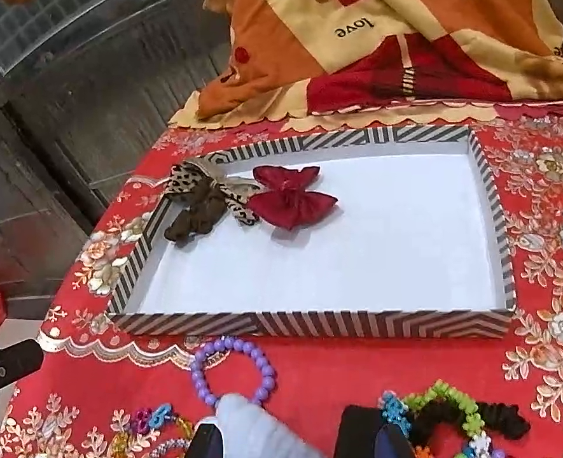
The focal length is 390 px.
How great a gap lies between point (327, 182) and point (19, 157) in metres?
1.139

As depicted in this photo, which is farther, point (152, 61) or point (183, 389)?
point (152, 61)

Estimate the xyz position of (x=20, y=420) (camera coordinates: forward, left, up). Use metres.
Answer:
(0.315, 0.285, -0.181)

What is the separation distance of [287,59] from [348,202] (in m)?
0.319

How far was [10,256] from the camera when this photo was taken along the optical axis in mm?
1687

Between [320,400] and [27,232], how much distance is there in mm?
1650

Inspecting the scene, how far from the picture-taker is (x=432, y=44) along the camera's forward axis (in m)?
0.498

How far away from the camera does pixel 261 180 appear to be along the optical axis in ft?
1.340

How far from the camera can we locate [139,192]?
1.755 feet

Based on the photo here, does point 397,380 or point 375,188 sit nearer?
point 397,380

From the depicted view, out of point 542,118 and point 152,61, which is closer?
point 542,118

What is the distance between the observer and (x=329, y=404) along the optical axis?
0.794 ft

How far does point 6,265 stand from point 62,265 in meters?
0.546

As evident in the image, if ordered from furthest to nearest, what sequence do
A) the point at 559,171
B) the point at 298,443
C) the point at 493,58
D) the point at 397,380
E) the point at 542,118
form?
the point at 493,58
the point at 542,118
the point at 559,171
the point at 397,380
the point at 298,443

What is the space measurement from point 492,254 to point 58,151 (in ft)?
4.149

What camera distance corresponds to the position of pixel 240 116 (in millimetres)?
588

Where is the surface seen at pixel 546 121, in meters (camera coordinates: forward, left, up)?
(0.406, -0.323, 0.160)

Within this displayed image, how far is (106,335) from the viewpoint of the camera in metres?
0.360

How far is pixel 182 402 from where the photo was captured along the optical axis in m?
0.278

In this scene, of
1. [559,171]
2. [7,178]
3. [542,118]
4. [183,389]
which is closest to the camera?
[183,389]

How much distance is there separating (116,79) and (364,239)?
864 mm

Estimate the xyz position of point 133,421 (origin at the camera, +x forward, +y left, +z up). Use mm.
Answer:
(274, 123, -149)

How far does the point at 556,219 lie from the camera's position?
0.973 feet
